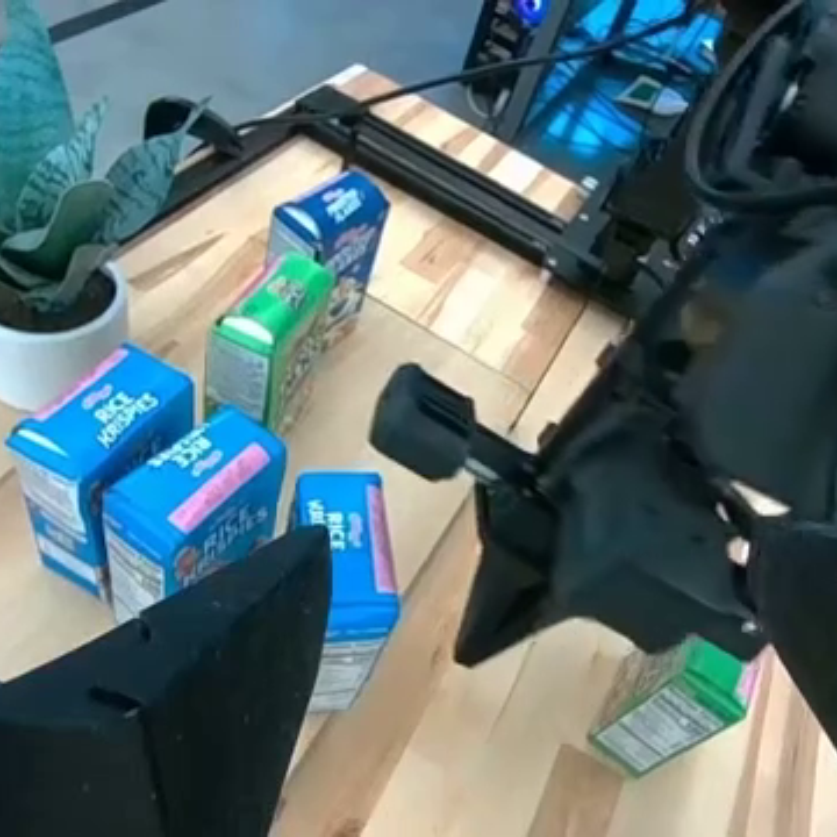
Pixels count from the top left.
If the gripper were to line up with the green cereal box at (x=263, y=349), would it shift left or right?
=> left
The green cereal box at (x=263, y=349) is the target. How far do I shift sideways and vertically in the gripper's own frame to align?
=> left: 118 mm / down: 41 mm
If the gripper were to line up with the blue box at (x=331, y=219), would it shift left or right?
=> left
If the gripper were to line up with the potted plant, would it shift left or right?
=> left
